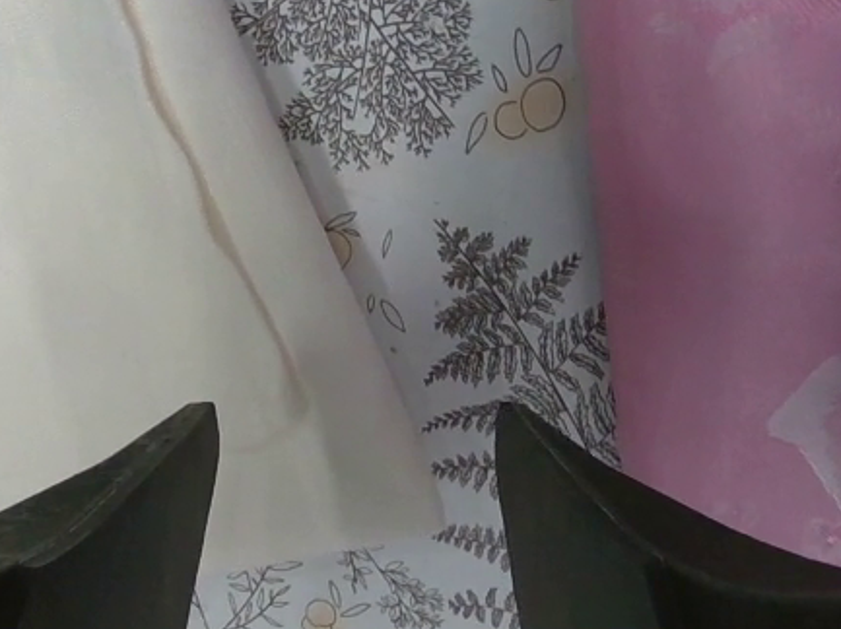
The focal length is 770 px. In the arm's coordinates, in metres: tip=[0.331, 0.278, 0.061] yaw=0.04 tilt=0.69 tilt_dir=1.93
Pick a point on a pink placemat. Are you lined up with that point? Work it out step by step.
Pink placemat: pixel (779, 24)
Going straight down, the gripper lands at: (401, 362)
Offset right in the picture ≈ 0.075 m
Offset up in the picture ≈ 0.075 m
Picture right, in the arm's axes = (cos(yaw), sin(yaw)) = (cos(0.04), sin(0.04)) = (0.999, 0.040)
Picture up, in the arm's axes = (-sin(yaw), cos(yaw)) = (-0.040, 0.999)
Move = offset right * picture right + offset up * picture up = 0.075 * (0.999, 0.040) + 0.075 * (-0.040, 0.999) = (0.072, 0.078) m
New position = tip + move = (0.331, 0.278) + (0.072, 0.078) = (0.403, 0.356) m
Length of the move = sqrt(0.072^2 + 0.078^2) = 0.106 m
Lined up (within 0.02 m)? 0.106 >= 0.02, so no
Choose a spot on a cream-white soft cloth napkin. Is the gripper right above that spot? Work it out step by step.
Cream-white soft cloth napkin: pixel (16, 156)
Going straight down, the gripper lands at: (401, 362)
Offset right in the picture ≈ -0.106 m
Offset up in the picture ≈ 0.051 m
Picture right, in the arm's axes = (cos(yaw), sin(yaw)) = (cos(0.04), sin(0.04)) = (0.999, 0.040)
Picture up, in the arm's axes = (-sin(yaw), cos(yaw)) = (-0.040, 0.999)
Move = offset right * picture right + offset up * picture up = -0.106 * (0.999, 0.040) + 0.051 * (-0.040, 0.999) = (-0.108, 0.047) m
New position = tip + move = (0.331, 0.278) + (-0.108, 0.047) = (0.223, 0.325) m
Length of the move = sqrt((-0.108)^2 + 0.047^2) = 0.118 m
Lined up (within 0.02 m)? 0.118 >= 0.02, so no
